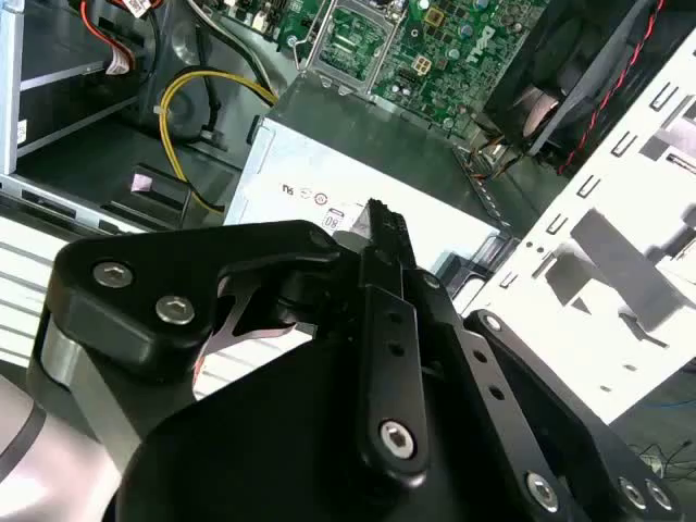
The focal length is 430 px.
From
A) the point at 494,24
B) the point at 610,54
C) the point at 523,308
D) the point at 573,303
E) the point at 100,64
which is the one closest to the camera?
the point at 610,54

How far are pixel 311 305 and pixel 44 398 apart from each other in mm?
61

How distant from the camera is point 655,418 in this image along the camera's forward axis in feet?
5.887

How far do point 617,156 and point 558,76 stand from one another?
0.174 feet

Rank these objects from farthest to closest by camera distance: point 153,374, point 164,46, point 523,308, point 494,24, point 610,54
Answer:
point 523,308
point 164,46
point 494,24
point 610,54
point 153,374

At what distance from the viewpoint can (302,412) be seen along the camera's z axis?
0.072 m

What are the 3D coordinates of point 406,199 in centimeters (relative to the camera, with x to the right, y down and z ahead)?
(3.0, -3.0, 21.9)

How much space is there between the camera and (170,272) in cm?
8.2

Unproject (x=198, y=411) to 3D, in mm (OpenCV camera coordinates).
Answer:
(-23, 23, 65)

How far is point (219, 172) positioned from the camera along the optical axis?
35.4cm

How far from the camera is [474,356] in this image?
0.091 m

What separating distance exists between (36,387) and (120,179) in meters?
0.216

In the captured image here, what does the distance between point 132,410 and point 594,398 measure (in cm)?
58.6

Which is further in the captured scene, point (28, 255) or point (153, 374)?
point (28, 255)

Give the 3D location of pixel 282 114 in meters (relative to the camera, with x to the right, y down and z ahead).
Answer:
(-0.032, -0.072, 0.214)

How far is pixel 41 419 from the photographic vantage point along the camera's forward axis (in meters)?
0.403

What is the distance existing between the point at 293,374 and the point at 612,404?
584 mm

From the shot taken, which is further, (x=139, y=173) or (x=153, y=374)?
(x=139, y=173)

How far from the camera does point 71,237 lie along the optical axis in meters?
0.223

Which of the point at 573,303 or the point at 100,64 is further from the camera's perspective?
the point at 573,303

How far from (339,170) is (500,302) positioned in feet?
0.371

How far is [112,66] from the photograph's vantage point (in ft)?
0.871

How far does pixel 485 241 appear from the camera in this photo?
22.9 centimetres
